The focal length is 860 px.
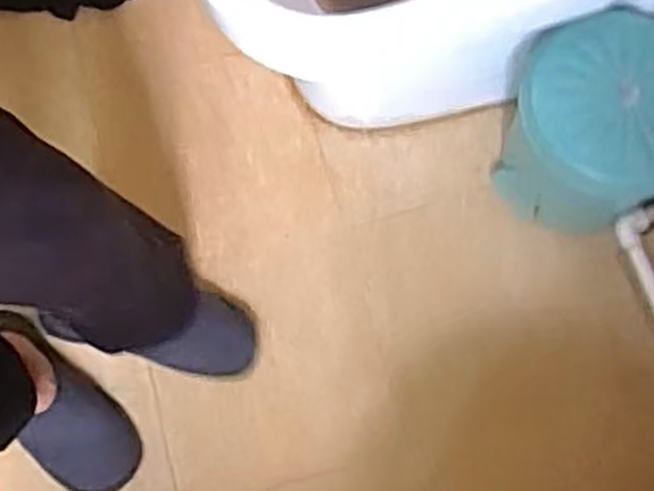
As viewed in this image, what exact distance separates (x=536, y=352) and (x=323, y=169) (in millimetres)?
381

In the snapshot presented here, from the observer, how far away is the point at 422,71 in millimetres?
1189

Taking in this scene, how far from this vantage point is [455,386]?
1.12 metres

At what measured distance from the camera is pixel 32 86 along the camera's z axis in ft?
4.09

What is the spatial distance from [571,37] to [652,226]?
0.27m

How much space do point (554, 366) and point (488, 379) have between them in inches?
3.35

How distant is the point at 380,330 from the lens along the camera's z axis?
1158mm

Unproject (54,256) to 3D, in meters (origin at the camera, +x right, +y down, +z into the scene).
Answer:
(-0.223, 0.009, 0.716)

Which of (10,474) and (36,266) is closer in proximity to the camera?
(36,266)

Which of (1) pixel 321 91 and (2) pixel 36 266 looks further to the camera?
(1) pixel 321 91

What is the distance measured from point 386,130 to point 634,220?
0.36m

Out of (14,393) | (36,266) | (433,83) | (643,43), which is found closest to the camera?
(36,266)

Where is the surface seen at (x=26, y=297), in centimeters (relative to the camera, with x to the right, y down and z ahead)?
(-25.6, 4.4, 75.0)

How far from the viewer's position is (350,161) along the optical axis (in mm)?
1221

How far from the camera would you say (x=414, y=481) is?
42.55 inches

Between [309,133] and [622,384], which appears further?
[309,133]

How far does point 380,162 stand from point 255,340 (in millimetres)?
303

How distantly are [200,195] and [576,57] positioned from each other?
54.5 cm

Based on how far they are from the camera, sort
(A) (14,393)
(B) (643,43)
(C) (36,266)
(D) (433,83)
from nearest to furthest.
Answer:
1. (C) (36,266)
2. (B) (643,43)
3. (A) (14,393)
4. (D) (433,83)

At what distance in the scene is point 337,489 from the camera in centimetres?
109.8

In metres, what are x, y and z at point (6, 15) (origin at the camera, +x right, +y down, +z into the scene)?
(-0.473, -0.339, 1.264)

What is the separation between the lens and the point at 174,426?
1.14 m

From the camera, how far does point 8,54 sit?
4.114ft
